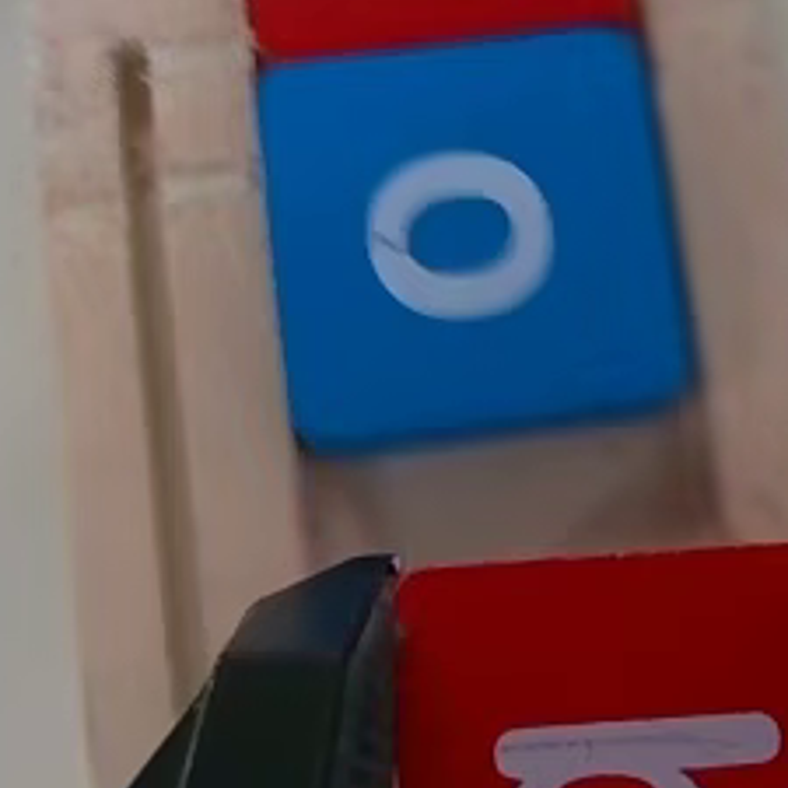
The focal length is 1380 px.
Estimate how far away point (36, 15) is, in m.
0.12
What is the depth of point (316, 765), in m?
0.07
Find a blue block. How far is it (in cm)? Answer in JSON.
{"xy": [478, 274], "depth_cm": 10.9}
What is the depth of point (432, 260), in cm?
10.9
